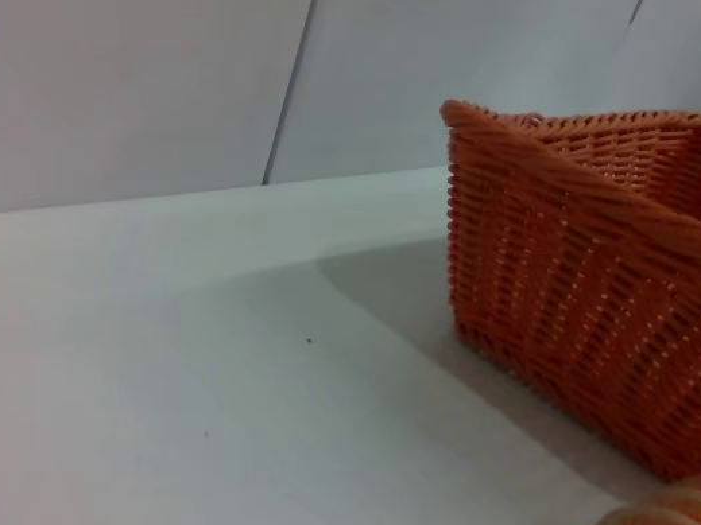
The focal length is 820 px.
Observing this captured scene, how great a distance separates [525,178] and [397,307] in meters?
0.121

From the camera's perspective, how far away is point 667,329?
0.318 m

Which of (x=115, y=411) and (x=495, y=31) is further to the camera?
(x=495, y=31)

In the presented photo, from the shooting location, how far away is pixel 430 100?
0.577 m

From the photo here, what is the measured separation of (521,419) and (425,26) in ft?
0.890

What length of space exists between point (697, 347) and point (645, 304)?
2.4cm

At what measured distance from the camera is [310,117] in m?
0.502

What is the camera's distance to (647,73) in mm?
793

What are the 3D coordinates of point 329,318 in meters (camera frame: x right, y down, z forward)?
(-0.010, 0.028, 0.402)

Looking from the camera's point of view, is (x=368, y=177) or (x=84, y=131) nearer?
(x=84, y=131)

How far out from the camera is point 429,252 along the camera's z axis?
506 millimetres

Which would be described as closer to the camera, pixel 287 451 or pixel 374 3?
pixel 287 451

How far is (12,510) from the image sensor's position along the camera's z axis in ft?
0.817

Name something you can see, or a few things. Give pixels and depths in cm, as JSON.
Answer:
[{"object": "orange basket", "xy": [611, 291], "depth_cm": 32.9}]

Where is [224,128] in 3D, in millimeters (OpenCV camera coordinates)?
(-70, -75, 458)

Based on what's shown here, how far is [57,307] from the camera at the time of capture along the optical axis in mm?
344

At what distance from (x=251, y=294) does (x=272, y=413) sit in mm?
89

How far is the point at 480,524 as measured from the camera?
1.003ft
